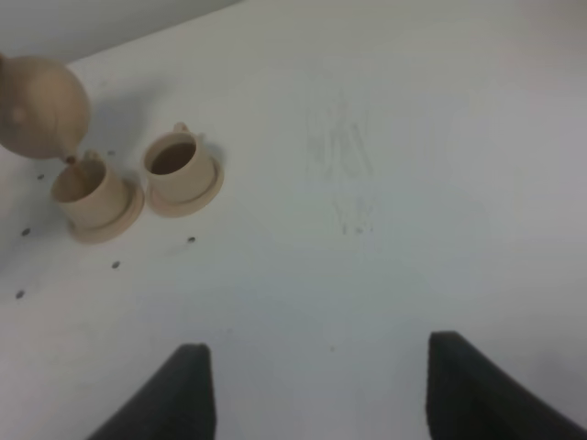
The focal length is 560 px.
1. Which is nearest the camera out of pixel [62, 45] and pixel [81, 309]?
pixel [81, 309]
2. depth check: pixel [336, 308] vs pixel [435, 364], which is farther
pixel [336, 308]
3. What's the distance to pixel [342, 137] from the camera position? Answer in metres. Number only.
0.570
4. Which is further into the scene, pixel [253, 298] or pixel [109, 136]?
pixel [109, 136]
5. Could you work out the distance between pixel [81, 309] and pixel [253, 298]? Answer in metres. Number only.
0.160
